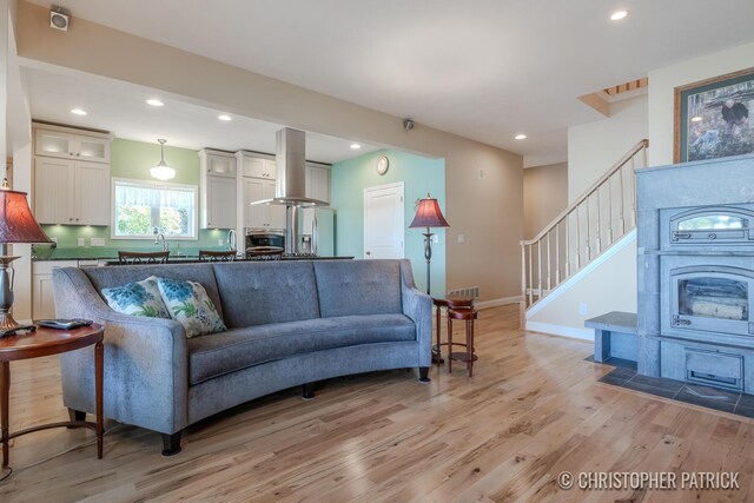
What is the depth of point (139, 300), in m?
2.152
